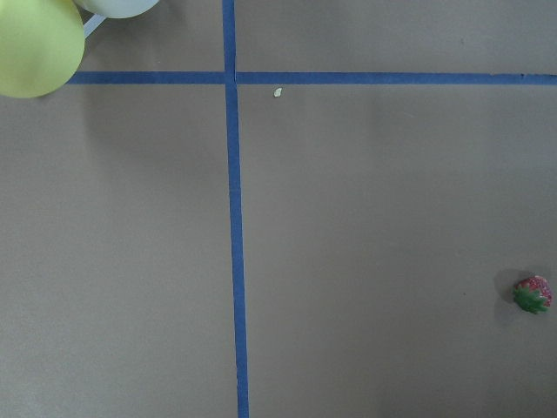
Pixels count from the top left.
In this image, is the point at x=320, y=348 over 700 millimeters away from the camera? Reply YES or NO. NO.
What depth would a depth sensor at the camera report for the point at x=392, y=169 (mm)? 361 millimeters.
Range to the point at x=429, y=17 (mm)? Approximately 352 millimeters.
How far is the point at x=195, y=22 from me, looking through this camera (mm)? That's 327 millimeters.
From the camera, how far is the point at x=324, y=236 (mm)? 359 millimeters, roughly.
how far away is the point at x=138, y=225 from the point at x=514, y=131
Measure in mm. Straight line: 347 millimeters.
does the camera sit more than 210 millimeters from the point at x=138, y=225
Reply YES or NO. YES.
